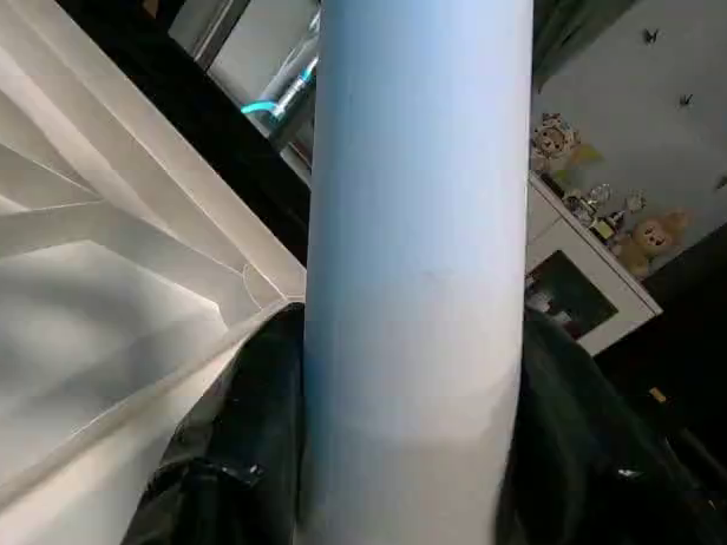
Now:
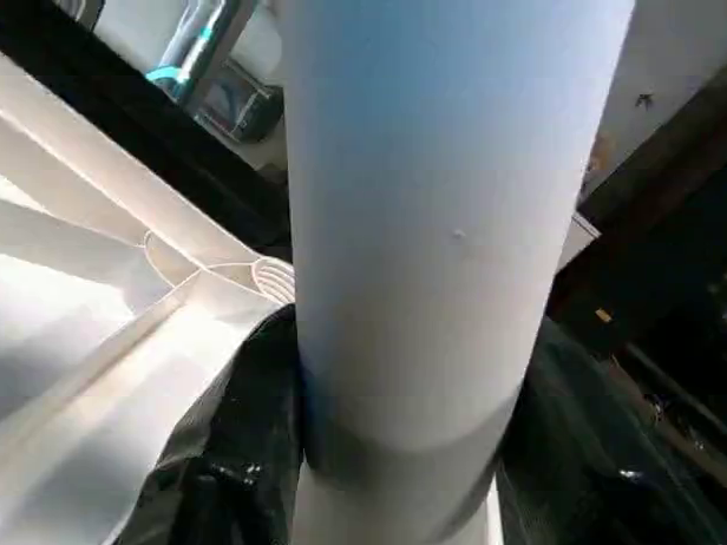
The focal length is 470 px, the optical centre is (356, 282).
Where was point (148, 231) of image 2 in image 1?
[246, 262]
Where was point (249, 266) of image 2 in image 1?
hidden
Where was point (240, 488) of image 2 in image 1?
on the gripper
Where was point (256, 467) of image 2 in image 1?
on the gripper
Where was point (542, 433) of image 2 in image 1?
on the gripper
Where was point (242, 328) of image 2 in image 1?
hidden
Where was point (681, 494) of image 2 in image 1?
on the gripper
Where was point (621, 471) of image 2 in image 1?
on the gripper
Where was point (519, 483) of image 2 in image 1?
on the gripper
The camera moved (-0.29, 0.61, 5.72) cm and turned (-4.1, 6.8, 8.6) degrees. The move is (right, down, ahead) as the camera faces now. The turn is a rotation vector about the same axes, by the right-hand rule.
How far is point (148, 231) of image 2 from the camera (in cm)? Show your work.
Match in image 1: (246, 262)
Lens distortion: small
Corrected for the turn = (246, 262) rotated by (4.1, -6.8, -8.6) degrees = (180, 249)
Disparity in x = 180 - 148 = 32 px
Pixels from centre = 180 - 356 = -176 px
Depth = (focal length · move right - pixels from centre · move ahead) / disparity = (470 · (-0.29) - (-176) · 5.72) / 32 = (-136.3 - (-1006.72)) / 32 = 870.42 / 32 = 27.2 cm
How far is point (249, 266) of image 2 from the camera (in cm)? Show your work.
Match in image 1: hidden, so can't triangulate
Depth ≈ 30.5 cm
